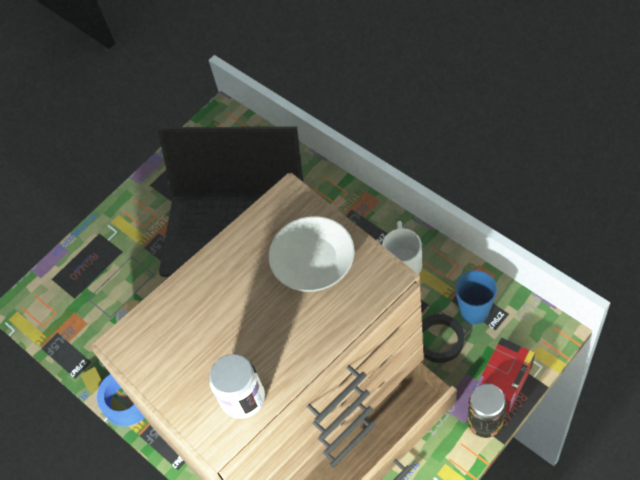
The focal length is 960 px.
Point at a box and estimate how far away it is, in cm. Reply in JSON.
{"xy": [508, 369], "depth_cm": 190.3}
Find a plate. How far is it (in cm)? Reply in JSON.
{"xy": [311, 254], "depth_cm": 167.9}
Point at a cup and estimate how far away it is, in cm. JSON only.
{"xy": [475, 294], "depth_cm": 203.8}
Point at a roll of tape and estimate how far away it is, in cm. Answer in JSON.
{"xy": [451, 324], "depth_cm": 201.6}
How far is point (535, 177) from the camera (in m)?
3.280
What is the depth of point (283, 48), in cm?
369.8
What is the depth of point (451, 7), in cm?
370.8
